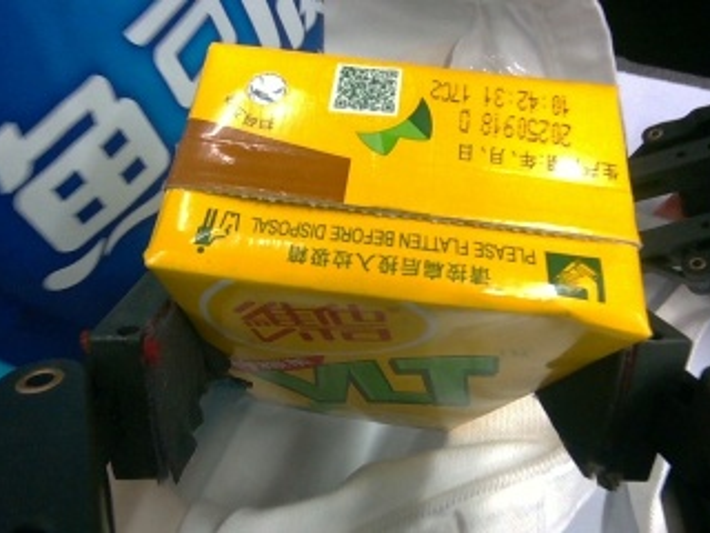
farther target (pixel (422, 134), pixel (655, 247)): pixel (655, 247)
pixel (7, 260) z-depth: 0.091 metres
pixel (21, 276) z distance from camera: 0.095 metres
pixel (118, 81) or pixel (511, 338) in front: pixel (511, 338)
pixel (529, 234) camera depth: 0.067 metres
